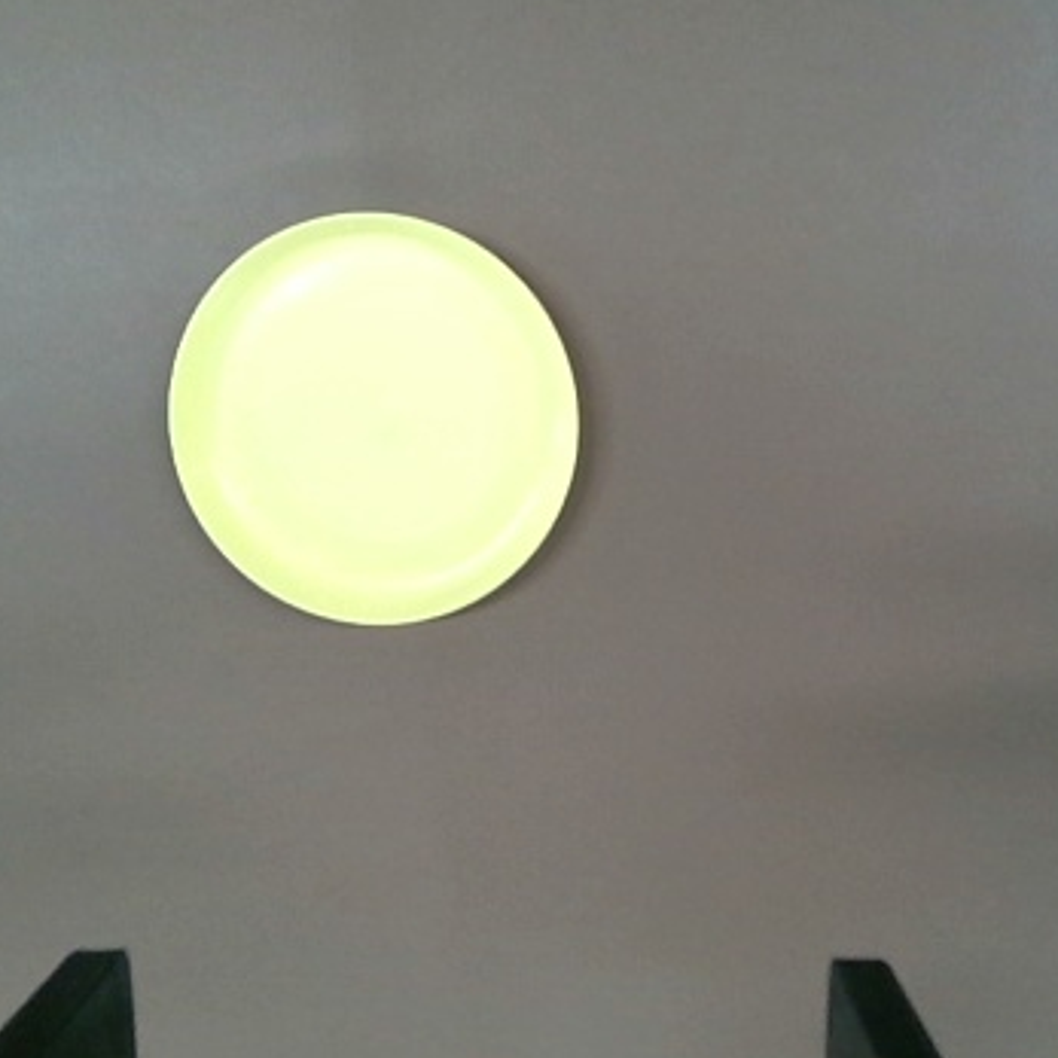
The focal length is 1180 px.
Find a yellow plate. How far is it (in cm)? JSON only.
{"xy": [370, 379], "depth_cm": 54.2}
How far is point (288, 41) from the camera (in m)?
0.519
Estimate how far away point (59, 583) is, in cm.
57.0
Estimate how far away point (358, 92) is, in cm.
52.2
